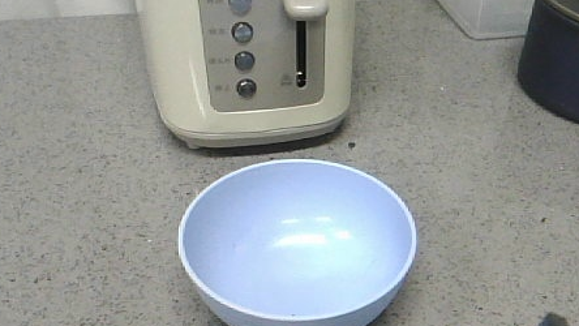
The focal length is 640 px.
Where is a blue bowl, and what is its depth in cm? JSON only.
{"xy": [296, 248], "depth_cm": 40.8}
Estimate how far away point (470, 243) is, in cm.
43.9
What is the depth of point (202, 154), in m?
0.488
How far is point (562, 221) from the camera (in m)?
0.461
